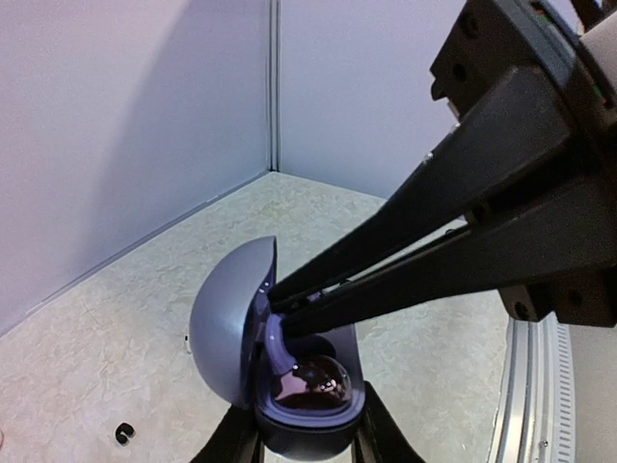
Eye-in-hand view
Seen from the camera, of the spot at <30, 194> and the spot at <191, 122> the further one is the spot at <191, 122>.
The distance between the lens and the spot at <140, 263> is 0.58 m.
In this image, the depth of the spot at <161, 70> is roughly 0.59 m.
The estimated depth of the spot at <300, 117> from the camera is 0.95 m.
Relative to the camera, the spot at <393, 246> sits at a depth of 0.06 m.
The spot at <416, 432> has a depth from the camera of 0.32 m.
